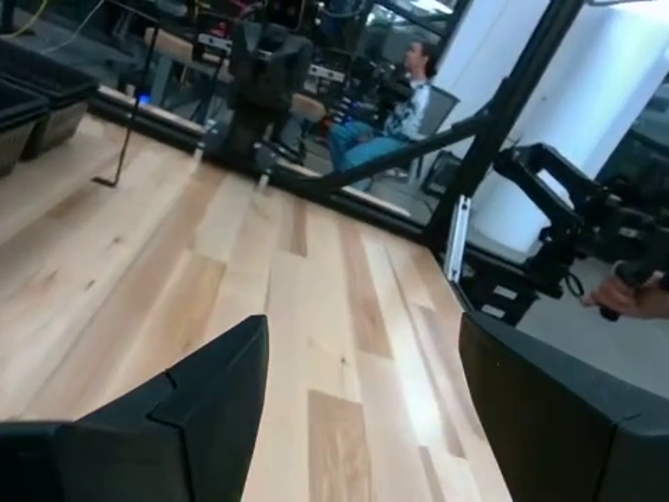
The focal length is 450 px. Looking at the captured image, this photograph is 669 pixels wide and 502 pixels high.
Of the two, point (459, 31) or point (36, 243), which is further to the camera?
point (459, 31)

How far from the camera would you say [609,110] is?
3300 millimetres

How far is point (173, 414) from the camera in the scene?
5.9 centimetres

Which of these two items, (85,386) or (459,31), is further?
(459,31)

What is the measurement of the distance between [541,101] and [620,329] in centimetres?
192.5

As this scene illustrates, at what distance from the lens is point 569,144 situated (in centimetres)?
345.9

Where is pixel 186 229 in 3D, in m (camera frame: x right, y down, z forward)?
(-0.164, -0.024, 0.492)

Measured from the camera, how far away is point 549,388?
0.071 metres

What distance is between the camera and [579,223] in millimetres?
797

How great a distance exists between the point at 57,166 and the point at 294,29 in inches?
11.85

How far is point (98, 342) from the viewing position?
0.982 feet

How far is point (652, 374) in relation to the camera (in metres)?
3.160

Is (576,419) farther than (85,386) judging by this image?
No

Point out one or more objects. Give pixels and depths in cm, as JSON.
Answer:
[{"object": "person", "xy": [420, 103], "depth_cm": 251.9}]

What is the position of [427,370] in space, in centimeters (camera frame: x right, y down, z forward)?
(9.2, 11.9, 45.1)

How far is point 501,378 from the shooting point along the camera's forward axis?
0.087 metres

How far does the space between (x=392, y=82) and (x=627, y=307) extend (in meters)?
2.050

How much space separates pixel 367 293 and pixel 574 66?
11.897ft
